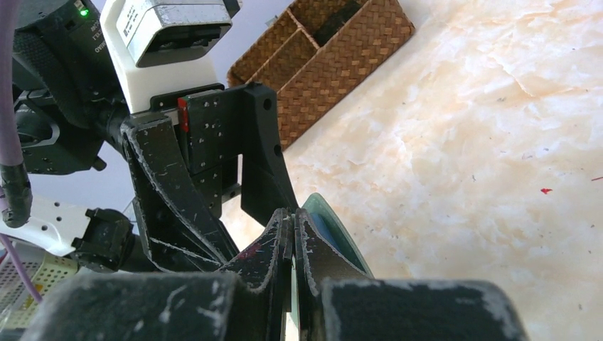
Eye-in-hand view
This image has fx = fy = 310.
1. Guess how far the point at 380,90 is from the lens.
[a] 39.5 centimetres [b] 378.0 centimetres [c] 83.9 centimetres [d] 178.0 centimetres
[a] 39.5 centimetres
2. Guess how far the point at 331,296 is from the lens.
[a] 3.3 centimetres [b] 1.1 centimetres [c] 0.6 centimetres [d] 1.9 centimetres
[a] 3.3 centimetres
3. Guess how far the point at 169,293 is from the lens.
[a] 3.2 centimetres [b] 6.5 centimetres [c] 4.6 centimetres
[a] 3.2 centimetres
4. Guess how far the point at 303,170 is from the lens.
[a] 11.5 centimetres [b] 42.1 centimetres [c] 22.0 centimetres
[b] 42.1 centimetres
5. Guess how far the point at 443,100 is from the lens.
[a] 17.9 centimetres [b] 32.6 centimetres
[b] 32.6 centimetres
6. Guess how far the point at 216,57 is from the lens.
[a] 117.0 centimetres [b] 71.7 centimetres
[b] 71.7 centimetres
